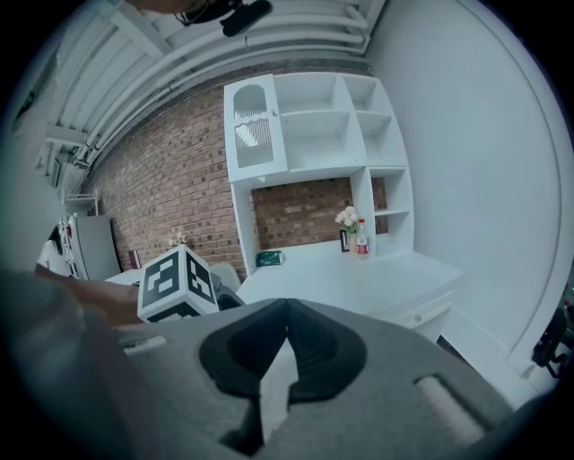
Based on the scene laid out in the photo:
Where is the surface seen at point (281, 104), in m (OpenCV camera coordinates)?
(-0.047, -0.900, 0.780)

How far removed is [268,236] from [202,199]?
24.61 inches

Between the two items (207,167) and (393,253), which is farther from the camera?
(207,167)

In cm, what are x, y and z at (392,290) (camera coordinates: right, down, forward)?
(38.1, 22.9, 39.0)

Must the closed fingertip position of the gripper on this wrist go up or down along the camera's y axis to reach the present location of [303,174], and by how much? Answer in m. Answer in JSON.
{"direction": "up", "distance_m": 0.346}

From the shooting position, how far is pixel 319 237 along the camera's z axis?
980 mm

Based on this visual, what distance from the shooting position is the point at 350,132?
2.131 feet

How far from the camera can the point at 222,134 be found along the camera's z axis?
900 mm

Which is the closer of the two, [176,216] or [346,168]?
[346,168]

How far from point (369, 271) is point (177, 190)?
1.514m

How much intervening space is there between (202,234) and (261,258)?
1.929 feet

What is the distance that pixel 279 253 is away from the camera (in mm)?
834

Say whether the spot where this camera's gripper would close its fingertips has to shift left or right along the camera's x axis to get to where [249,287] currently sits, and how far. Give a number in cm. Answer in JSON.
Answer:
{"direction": "left", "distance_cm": 17.3}

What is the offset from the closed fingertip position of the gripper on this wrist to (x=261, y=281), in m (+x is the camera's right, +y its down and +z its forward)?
(-0.124, 0.216, 0.531)

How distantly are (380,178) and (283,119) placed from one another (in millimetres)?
821

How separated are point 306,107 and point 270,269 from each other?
1.154 m

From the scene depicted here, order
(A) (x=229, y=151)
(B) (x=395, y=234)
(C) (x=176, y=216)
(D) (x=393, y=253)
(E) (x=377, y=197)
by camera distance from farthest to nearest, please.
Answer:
1. (C) (x=176, y=216)
2. (E) (x=377, y=197)
3. (B) (x=395, y=234)
4. (D) (x=393, y=253)
5. (A) (x=229, y=151)

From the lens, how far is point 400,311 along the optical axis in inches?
12.66

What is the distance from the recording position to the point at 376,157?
80.8cm

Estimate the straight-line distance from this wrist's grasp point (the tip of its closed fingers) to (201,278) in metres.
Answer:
0.101

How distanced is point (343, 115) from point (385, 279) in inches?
34.38

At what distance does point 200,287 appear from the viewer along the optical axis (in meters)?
0.126

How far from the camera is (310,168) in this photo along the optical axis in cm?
62.7

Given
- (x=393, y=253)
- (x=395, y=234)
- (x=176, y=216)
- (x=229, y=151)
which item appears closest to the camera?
(x=229, y=151)

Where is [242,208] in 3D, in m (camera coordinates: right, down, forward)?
(-0.258, -0.108, 0.744)

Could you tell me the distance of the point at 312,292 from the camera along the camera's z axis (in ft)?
1.610

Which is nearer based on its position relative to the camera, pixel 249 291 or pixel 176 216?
pixel 249 291
